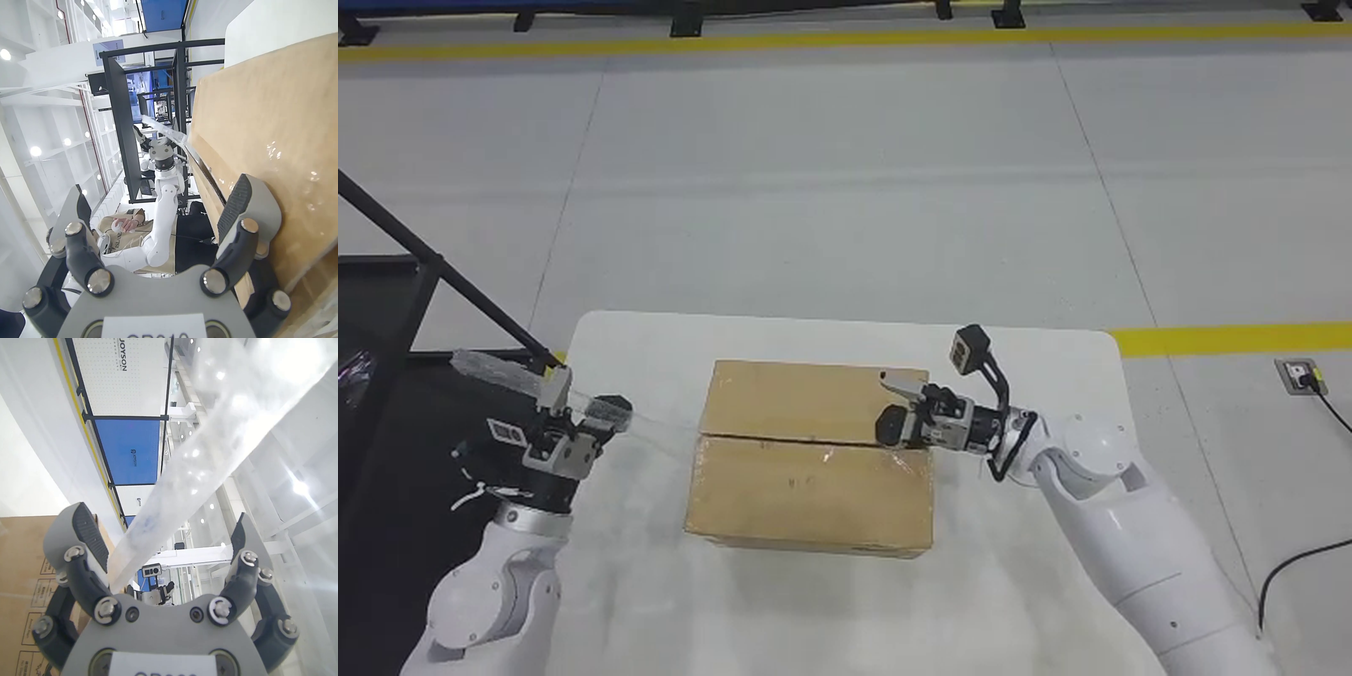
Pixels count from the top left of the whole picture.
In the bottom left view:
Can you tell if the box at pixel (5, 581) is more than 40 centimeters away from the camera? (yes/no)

no

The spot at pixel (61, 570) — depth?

roughly 8 centimeters

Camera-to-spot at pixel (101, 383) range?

roughly 173 centimeters

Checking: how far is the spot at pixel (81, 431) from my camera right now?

roughly 195 centimeters

